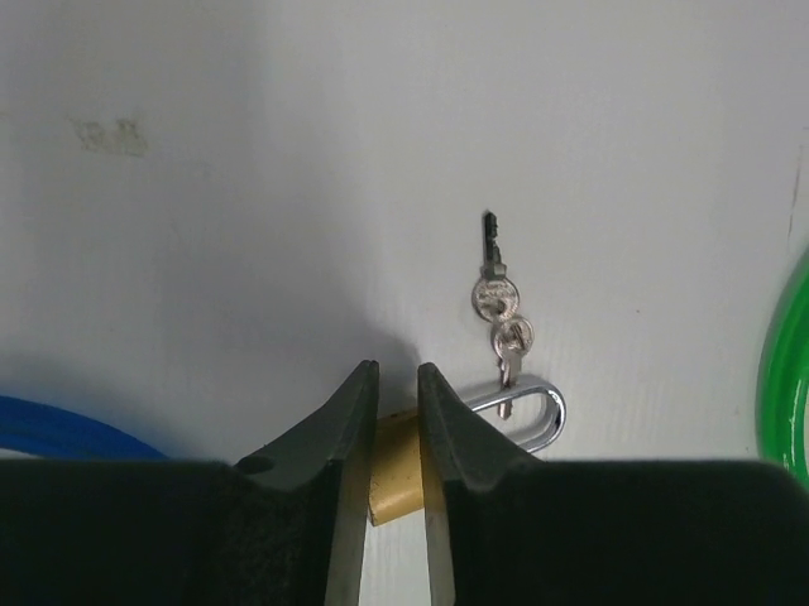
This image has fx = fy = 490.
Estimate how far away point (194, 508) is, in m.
0.033
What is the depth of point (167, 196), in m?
0.128
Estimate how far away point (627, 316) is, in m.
0.173
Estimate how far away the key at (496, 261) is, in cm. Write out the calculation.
True size ≈ 3.3 cm
Edge pixels: (496, 217), (496, 322)
Size in pixels = 322 - 217 = 105 px
Depth = focal length × true size / size in pixels = 490 × 3.3 / 105 = 15.4 cm
